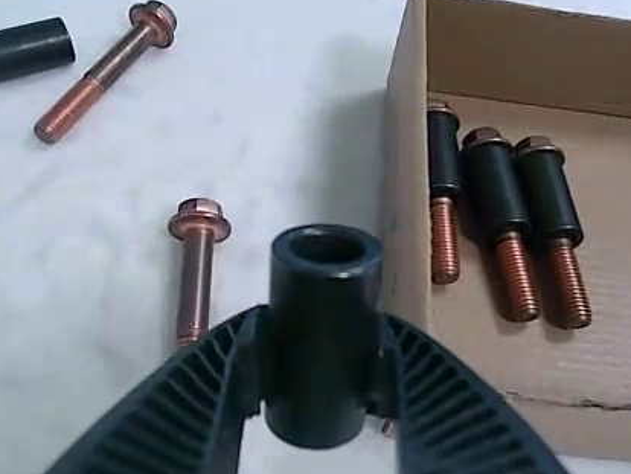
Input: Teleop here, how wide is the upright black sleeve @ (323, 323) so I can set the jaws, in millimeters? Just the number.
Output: 21
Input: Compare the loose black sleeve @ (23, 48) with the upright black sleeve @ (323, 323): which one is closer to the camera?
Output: upright black sleeve
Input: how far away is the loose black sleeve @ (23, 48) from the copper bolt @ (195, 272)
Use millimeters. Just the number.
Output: 128
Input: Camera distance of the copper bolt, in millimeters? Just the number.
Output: 242
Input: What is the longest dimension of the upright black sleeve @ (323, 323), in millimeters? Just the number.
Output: 43
